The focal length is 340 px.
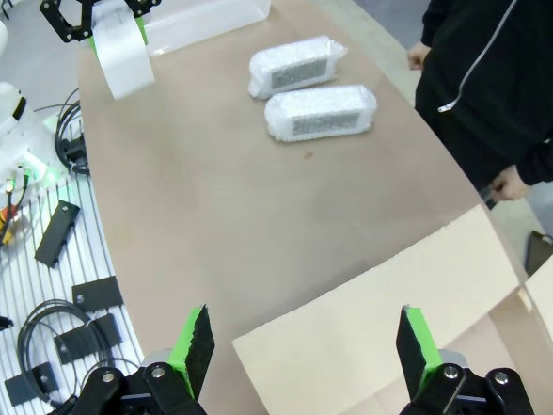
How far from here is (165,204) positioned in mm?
521

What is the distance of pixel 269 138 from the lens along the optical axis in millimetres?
570

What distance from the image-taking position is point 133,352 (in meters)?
0.55

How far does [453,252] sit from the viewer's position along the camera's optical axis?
0.35m

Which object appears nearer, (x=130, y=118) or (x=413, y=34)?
(x=130, y=118)

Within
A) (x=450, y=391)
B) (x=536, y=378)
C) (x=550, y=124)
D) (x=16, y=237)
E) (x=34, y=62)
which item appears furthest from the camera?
(x=34, y=62)

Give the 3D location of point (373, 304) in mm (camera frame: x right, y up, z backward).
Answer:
(101, -100, -334)

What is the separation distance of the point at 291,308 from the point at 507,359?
13.96 inches

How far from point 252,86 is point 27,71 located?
97.82 inches

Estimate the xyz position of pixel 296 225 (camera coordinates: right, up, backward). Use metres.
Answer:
(0.030, -0.026, -0.504)

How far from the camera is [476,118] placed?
58.0 cm

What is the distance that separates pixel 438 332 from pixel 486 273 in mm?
97

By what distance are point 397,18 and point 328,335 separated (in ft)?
8.19

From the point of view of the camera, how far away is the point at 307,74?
0.59 metres

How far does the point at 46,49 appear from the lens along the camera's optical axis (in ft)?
6.82

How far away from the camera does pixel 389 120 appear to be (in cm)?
58.8

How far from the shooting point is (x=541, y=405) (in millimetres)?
347

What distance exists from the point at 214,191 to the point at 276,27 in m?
0.43

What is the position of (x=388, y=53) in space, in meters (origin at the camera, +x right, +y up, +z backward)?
(0.698, 0.974, -1.907)

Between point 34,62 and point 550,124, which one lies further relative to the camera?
point 34,62

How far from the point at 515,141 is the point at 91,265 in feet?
2.95

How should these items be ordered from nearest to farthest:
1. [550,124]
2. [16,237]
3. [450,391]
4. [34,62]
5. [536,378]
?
[450,391] < [536,378] < [550,124] < [16,237] < [34,62]

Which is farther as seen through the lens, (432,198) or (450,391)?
(432,198)
